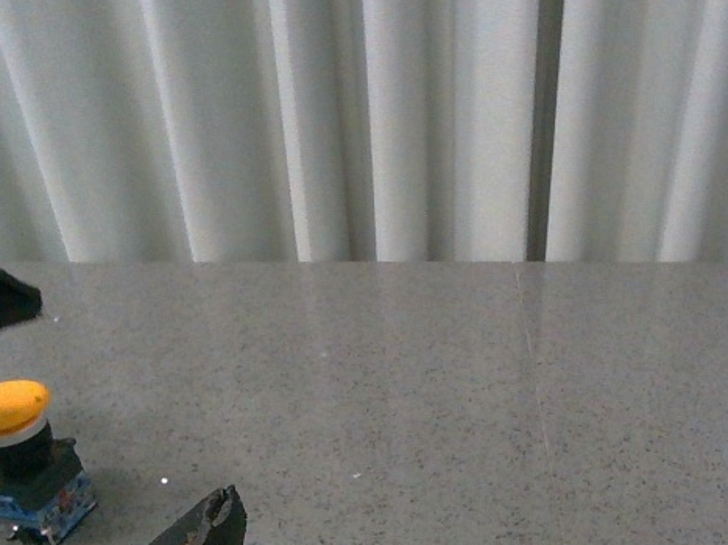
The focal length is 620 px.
How far are the gripper fingertips from the yellow button at pixel (3, 411)? Answer: 26.5 centimetres
